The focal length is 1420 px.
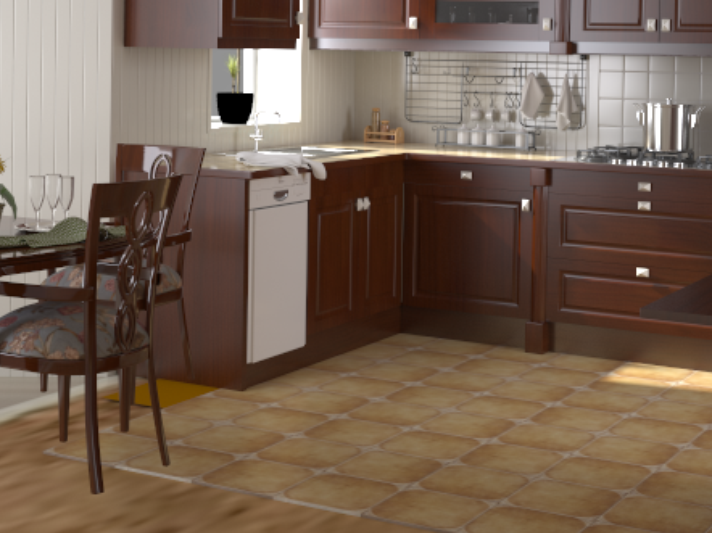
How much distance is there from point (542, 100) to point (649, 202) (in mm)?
992

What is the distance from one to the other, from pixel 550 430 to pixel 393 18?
228 cm

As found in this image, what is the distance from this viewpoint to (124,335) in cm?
359

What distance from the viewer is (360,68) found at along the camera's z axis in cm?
699

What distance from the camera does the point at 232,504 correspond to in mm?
4079

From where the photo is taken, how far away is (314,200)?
5.64 metres

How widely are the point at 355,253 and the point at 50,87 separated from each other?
144 cm

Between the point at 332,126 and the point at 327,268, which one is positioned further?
the point at 332,126

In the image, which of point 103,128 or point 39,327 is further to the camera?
point 103,128

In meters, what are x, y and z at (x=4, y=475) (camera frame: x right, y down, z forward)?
(-1.03, 0.61, 4.31)

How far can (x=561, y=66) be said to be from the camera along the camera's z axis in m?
6.47

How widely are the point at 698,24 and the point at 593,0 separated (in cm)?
46

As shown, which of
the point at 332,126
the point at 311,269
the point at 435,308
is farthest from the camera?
the point at 332,126

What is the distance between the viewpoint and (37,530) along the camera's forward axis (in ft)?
12.6

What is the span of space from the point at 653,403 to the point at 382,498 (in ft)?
4.95

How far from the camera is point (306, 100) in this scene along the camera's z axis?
6635mm

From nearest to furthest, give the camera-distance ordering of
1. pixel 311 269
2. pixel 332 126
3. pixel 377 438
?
pixel 377 438, pixel 311 269, pixel 332 126

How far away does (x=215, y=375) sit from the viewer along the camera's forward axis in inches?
211

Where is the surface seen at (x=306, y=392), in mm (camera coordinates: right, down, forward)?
(-179, 455, 5330)

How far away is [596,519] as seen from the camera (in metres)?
3.97

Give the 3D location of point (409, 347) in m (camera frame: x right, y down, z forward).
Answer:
(0.23, 0.34, 6.14)

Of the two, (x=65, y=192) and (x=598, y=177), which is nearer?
(x=65, y=192)

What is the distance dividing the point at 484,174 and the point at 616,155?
57 cm
